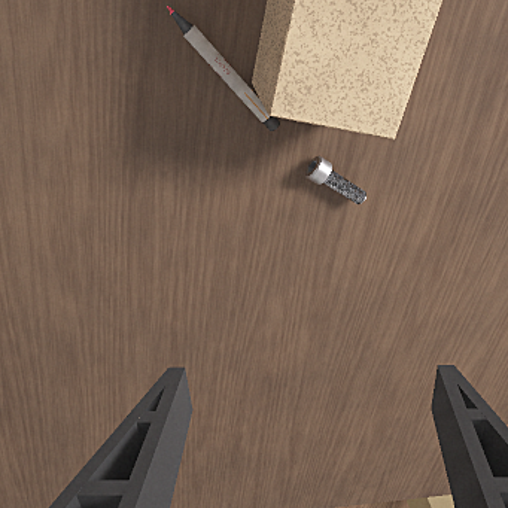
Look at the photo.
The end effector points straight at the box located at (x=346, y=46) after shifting 0.02 metres to the right and 0.06 metres up.
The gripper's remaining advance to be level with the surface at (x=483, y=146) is 0.29 metres.
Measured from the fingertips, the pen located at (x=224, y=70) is 0.24 metres away.
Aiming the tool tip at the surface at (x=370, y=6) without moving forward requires 0.03 metres to the right and 0.08 metres up.
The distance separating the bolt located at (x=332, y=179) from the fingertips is 0.25 metres.
